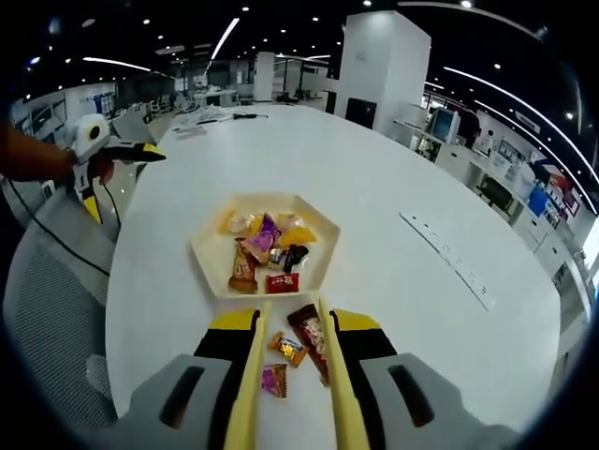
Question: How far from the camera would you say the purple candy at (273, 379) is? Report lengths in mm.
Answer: 148 millimeters

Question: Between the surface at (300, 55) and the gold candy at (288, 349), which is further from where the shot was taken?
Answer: the surface at (300, 55)

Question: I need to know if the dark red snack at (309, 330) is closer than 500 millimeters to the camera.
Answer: yes

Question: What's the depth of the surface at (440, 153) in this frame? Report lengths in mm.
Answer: 1665 millimeters

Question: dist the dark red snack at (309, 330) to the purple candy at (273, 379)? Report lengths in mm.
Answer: 67 millimeters

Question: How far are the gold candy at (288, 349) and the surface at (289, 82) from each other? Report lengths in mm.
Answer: 6924 millimeters

